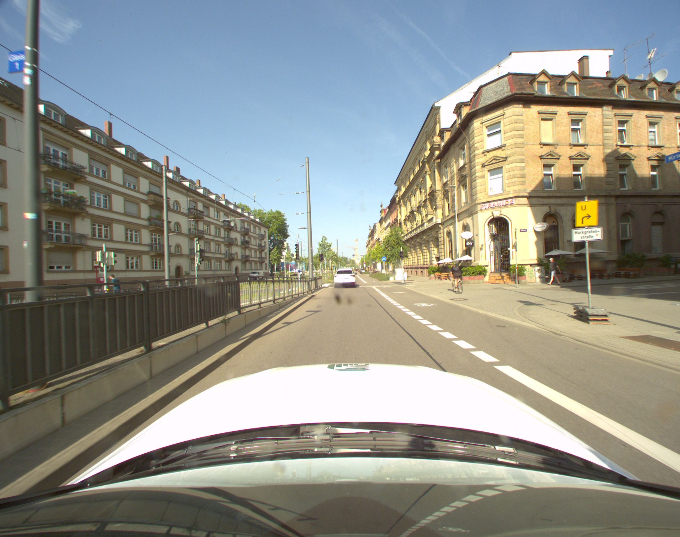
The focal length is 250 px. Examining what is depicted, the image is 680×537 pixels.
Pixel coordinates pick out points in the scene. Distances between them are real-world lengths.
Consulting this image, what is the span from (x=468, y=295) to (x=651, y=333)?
727cm

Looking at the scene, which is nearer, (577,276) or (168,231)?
(577,276)

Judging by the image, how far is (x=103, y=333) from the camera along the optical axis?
2864mm

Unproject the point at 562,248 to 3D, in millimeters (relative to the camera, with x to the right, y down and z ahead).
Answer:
(16067, -1371, 18772)

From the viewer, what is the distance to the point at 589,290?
43.4ft

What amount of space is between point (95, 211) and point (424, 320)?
33.5m

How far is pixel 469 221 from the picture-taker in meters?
21.7

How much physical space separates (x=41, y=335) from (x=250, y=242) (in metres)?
65.9

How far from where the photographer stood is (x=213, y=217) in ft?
156

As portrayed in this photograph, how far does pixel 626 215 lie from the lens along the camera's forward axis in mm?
19939

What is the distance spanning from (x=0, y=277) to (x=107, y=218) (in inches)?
393

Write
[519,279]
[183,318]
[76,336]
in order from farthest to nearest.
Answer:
[519,279], [183,318], [76,336]

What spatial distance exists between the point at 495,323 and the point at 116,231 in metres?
36.0

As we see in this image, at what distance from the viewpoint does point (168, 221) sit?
34.4m

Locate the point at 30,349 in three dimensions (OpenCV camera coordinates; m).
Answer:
(-2.71, 0.70, 2.19)

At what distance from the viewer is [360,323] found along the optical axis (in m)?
7.05

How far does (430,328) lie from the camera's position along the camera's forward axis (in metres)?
6.27

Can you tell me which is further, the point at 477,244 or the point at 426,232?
the point at 426,232

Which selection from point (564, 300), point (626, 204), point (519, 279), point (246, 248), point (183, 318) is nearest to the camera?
point (183, 318)

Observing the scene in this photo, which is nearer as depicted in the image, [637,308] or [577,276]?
[637,308]

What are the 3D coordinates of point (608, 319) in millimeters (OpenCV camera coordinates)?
(6653, 1299, 6419)

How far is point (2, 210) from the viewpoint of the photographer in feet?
61.8

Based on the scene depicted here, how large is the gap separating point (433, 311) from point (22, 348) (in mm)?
8765
